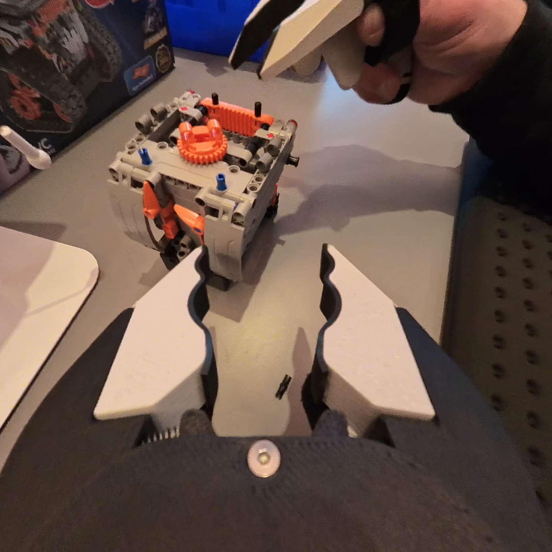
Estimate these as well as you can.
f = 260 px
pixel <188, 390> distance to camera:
6.7 cm
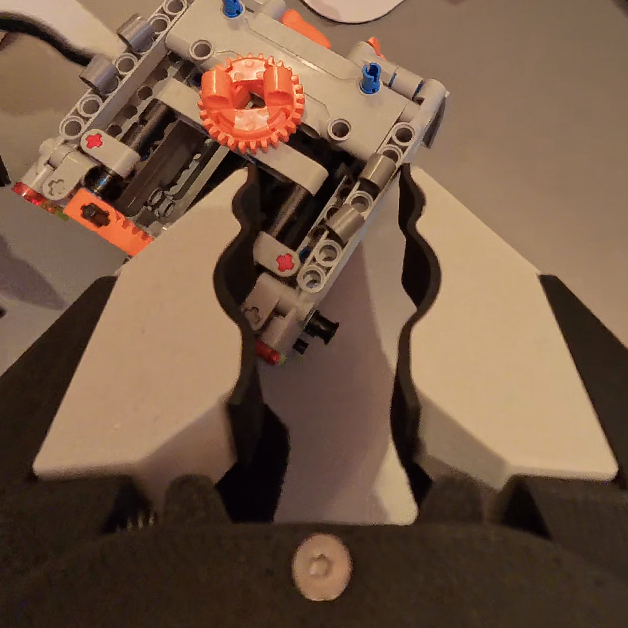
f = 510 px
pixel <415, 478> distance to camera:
21.9 cm
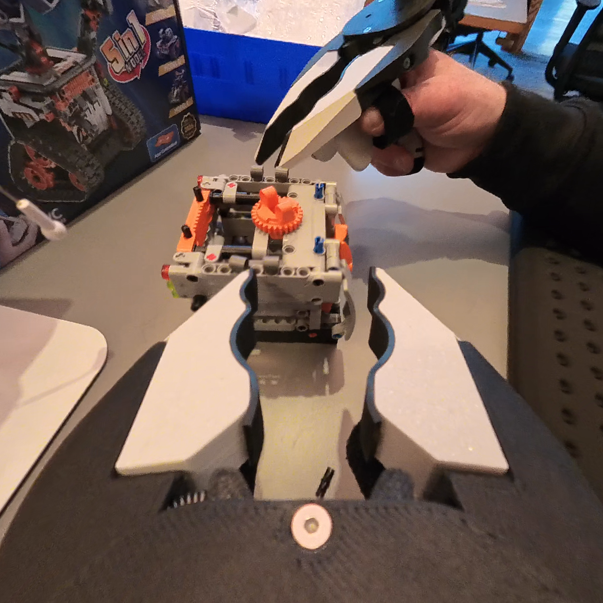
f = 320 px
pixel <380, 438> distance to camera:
6.9 cm
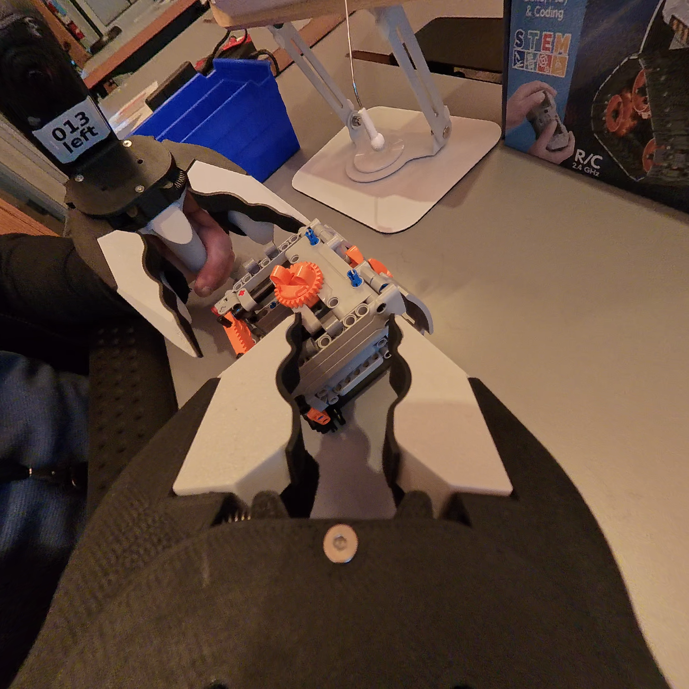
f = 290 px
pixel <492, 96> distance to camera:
32.8 cm
